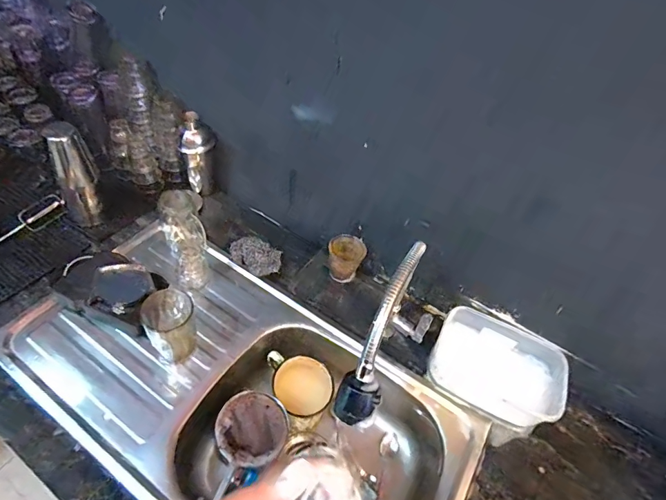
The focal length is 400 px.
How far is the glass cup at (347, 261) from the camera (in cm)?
81.1
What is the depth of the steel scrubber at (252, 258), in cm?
81.1
